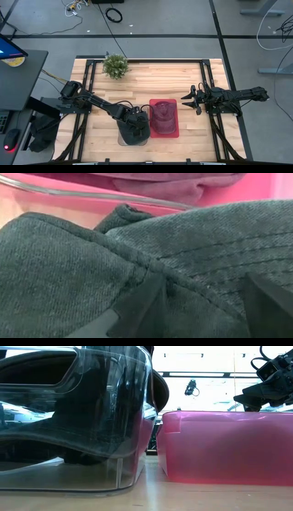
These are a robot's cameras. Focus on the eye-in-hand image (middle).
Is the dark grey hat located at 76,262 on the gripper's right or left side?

left

